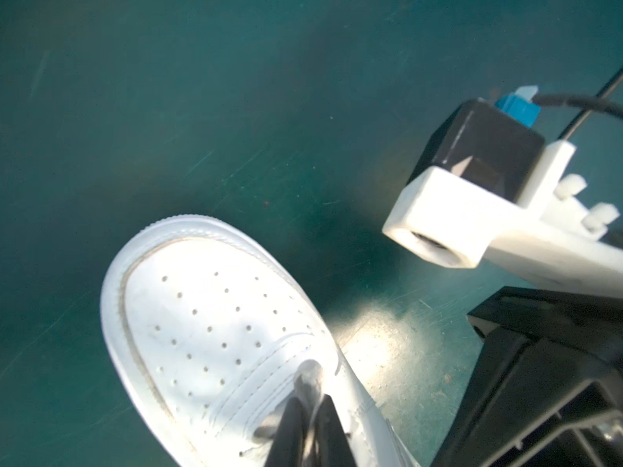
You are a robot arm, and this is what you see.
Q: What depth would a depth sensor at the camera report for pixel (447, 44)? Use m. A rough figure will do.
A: 0.21
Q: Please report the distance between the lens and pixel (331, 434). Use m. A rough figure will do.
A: 0.07
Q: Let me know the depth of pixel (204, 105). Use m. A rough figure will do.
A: 0.15
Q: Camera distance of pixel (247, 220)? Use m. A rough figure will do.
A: 0.16
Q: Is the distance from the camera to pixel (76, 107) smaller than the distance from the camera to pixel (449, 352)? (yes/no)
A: Yes.
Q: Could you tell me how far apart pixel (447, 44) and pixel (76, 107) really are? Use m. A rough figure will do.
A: 0.25
